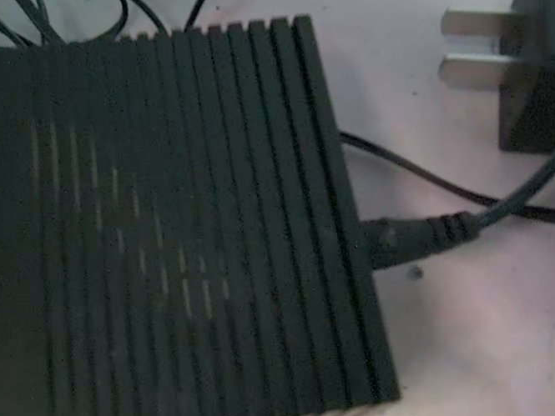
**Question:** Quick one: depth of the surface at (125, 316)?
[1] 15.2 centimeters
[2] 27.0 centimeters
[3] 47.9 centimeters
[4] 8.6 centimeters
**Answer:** [4] 8.6 centimeters

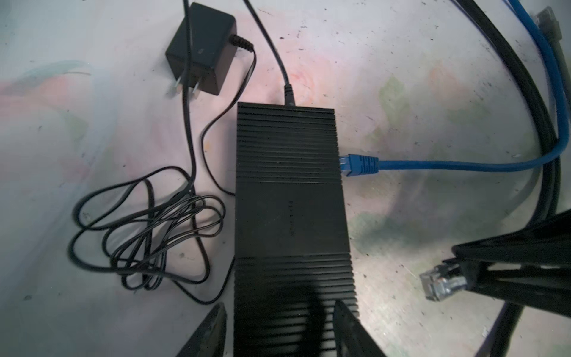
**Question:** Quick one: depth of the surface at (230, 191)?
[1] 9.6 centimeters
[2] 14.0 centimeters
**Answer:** [2] 14.0 centimeters

